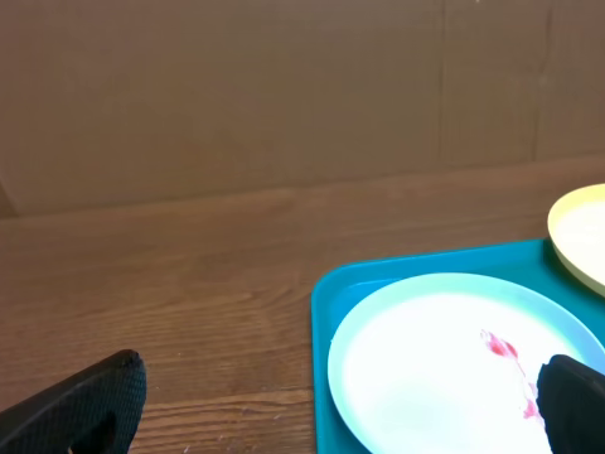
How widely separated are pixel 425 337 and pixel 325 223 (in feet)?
0.74

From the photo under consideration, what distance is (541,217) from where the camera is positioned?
44.0cm

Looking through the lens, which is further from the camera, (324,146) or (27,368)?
(324,146)

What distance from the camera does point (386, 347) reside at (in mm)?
306

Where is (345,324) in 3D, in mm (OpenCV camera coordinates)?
(34, 75, 312)

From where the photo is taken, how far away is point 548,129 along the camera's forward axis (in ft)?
1.88

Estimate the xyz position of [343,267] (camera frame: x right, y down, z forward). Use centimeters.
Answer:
(4.0, 3.9, 38.8)

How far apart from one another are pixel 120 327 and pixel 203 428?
154 millimetres

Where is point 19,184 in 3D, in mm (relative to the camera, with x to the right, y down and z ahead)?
(-415, -62, 646)

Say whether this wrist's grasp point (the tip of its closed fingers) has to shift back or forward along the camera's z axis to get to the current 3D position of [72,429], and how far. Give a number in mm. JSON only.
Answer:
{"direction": "back", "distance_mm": 20}

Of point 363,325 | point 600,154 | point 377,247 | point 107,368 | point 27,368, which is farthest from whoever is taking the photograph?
point 600,154

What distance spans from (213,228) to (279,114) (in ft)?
0.61

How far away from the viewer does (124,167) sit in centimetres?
62.7

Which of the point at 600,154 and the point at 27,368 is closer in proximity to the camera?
the point at 27,368

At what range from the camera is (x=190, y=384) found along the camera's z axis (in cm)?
31.9

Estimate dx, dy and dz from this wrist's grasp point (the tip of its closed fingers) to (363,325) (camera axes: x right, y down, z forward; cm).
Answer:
(3.9, 4.3, 22.3)

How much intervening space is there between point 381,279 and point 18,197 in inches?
22.65

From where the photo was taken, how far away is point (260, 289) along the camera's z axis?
40.9 cm

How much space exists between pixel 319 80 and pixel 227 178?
0.20 metres

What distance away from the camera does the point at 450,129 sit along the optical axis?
58.1 centimetres

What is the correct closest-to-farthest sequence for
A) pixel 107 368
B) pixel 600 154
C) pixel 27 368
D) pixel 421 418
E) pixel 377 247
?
pixel 107 368 → pixel 421 418 → pixel 27 368 → pixel 377 247 → pixel 600 154

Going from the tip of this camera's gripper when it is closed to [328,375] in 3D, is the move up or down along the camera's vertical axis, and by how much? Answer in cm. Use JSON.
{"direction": "down", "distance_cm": 6.5}

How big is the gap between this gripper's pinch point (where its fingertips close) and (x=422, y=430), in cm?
18.9

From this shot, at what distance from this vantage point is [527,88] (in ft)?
1.80

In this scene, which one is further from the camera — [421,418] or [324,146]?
[324,146]

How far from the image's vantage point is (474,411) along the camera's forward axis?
24.9cm

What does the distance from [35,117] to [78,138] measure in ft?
0.19
